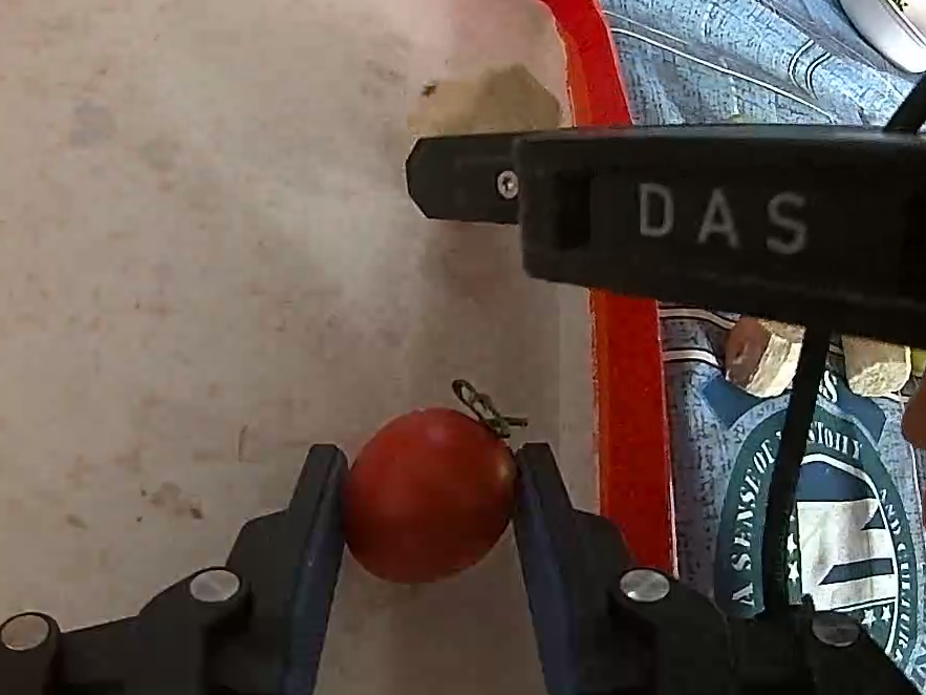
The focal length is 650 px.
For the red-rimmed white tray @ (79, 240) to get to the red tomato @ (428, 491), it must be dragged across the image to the right.
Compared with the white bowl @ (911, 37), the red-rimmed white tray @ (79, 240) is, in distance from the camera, closer.
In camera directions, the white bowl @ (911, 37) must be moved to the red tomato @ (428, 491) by 38.2 centimetres left, 23.6 centimetres down and 27.4 centimetres back.
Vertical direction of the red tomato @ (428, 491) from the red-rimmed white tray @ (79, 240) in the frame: down
